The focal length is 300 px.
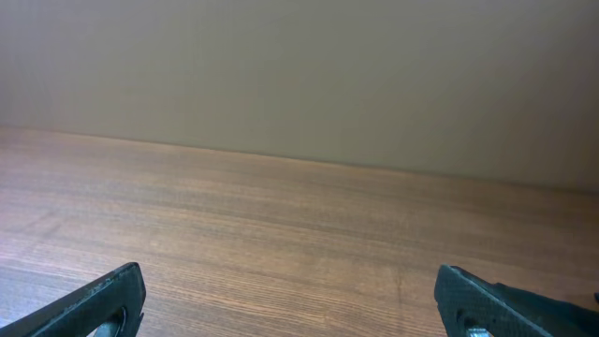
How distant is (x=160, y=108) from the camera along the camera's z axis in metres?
0.638

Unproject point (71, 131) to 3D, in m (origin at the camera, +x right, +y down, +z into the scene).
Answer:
(-0.530, -0.084, 0.708)

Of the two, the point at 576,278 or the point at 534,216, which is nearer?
the point at 576,278

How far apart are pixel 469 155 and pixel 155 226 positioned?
1.807 ft

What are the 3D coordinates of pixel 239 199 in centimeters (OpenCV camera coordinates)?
(-9.1, 5.1, 48.2)

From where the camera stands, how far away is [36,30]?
0.607 metres

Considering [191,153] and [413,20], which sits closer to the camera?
[413,20]

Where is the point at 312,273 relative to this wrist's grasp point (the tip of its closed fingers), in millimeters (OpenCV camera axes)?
(18, 87, 252)

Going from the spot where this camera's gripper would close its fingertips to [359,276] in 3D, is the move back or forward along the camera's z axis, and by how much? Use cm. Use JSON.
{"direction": "forward", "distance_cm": 25.2}

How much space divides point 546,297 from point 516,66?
355mm

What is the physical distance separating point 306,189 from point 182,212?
0.664ft

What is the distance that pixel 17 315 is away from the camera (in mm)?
282

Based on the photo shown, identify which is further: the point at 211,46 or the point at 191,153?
the point at 191,153

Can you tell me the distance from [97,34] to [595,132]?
36.38 inches

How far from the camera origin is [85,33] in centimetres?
59.1

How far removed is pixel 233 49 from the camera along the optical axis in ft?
1.822

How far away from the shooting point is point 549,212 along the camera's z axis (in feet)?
1.611

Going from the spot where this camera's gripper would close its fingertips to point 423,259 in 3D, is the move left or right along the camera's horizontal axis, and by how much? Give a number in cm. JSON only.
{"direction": "right", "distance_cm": 15.8}

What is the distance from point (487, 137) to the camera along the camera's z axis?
54.8 centimetres

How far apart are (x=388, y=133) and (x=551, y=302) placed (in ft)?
1.128

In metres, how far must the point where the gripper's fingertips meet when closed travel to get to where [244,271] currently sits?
0.271

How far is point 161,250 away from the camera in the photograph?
0.369 metres

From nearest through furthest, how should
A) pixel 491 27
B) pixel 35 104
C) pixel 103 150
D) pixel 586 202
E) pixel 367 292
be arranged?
pixel 367 292, pixel 491 27, pixel 586 202, pixel 103 150, pixel 35 104

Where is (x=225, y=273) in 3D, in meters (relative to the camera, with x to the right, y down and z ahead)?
(-0.080, 0.119, 0.340)

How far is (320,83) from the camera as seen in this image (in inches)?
21.95

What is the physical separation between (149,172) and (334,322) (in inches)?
16.67

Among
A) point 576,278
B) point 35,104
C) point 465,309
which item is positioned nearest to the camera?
point 465,309
